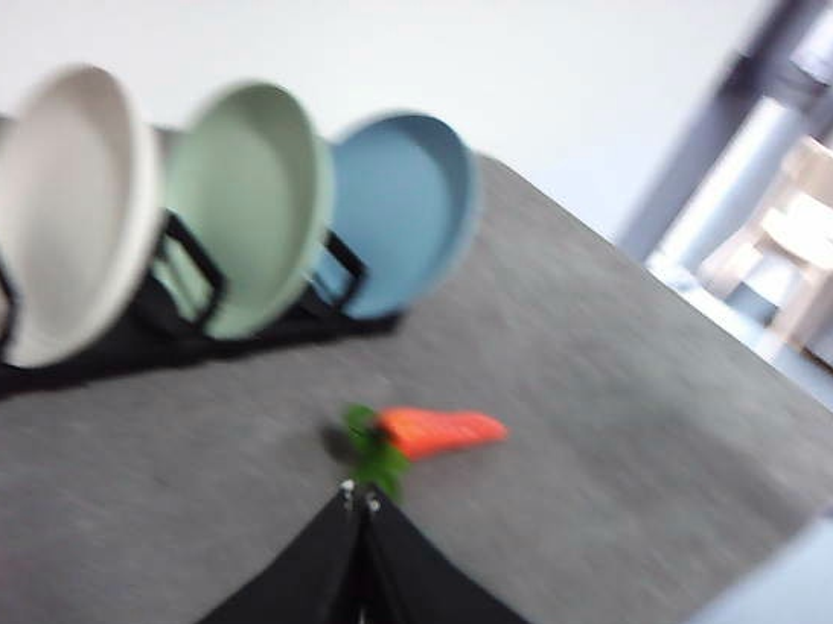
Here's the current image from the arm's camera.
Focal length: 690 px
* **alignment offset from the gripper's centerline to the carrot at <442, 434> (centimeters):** right by 6.4, then down by 16.7
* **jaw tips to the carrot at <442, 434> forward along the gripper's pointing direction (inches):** 14.6
